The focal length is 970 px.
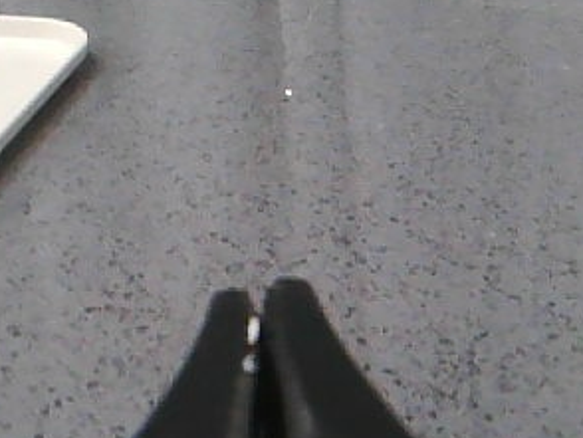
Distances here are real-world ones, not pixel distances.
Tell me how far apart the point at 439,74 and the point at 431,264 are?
0.17 metres

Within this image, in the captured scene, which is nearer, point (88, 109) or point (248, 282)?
point (248, 282)

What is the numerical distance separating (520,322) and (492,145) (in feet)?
0.39

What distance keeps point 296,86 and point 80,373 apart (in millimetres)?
215

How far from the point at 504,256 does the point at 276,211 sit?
0.08 meters

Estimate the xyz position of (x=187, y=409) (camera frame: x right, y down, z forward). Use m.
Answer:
(-0.009, 0.016, 0.088)

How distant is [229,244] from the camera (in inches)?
12.97

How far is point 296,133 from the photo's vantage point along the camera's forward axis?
1.330 ft

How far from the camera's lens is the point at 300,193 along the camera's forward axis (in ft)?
1.19

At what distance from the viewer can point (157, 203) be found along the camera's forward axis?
35.2 cm

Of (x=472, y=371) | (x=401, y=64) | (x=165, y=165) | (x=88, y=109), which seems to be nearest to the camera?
(x=472, y=371)

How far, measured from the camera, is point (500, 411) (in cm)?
26.4

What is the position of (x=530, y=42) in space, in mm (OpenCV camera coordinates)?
(124, -92, 507)

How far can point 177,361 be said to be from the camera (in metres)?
0.28

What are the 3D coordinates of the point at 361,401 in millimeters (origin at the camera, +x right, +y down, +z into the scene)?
(6, 16, 88)

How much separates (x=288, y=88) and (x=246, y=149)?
6.7 cm

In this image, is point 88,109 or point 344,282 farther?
point 88,109

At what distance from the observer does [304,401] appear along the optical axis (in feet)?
0.29

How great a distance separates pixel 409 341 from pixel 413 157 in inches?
4.62

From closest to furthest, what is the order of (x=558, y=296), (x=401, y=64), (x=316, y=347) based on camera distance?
(x=316, y=347)
(x=558, y=296)
(x=401, y=64)

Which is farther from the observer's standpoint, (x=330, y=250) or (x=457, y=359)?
(x=330, y=250)

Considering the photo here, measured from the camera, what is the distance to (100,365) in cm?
27.5

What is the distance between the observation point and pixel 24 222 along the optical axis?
0.34m
